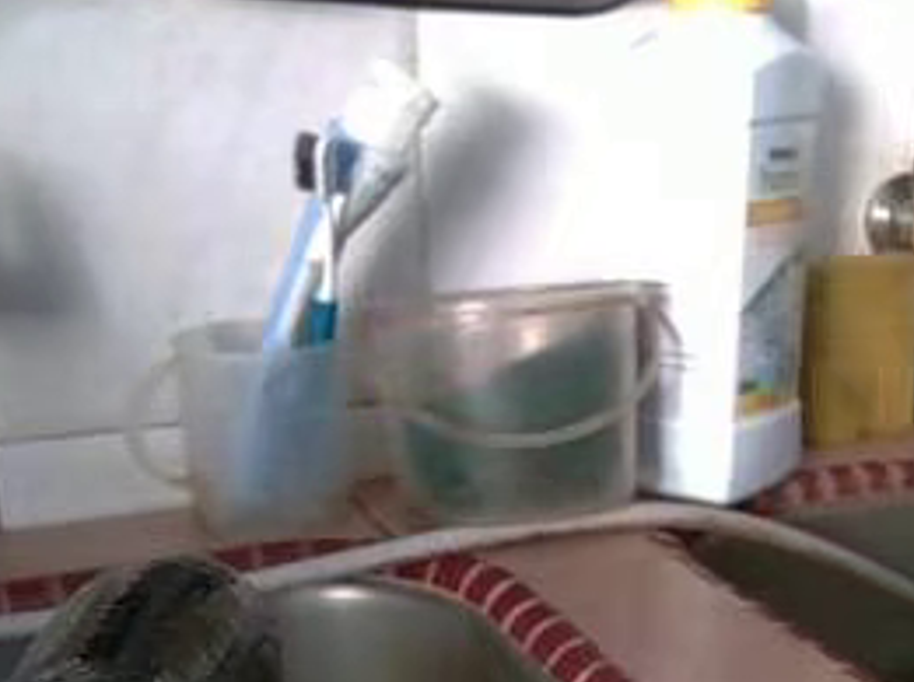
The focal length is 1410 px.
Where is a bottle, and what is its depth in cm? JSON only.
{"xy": [726, 96], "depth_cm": 56.2}
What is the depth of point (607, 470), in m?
0.570
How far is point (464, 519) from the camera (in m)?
0.555
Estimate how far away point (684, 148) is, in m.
0.574
